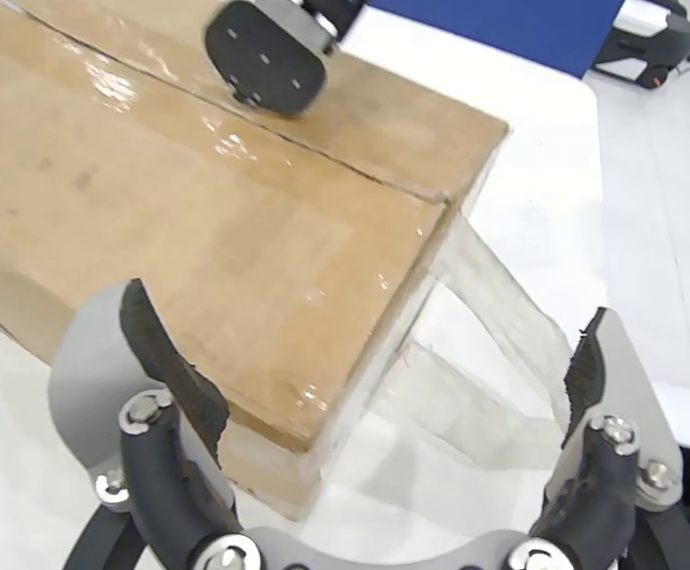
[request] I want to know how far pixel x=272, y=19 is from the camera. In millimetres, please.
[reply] 202 millimetres.
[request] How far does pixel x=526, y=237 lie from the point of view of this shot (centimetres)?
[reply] 43.9 centimetres.
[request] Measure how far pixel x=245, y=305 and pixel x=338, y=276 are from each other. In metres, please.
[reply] 0.038 metres.
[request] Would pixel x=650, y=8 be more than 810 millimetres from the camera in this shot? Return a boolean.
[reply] True
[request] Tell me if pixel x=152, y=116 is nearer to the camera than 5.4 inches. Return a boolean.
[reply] False
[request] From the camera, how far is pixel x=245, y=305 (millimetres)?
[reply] 160 millimetres.
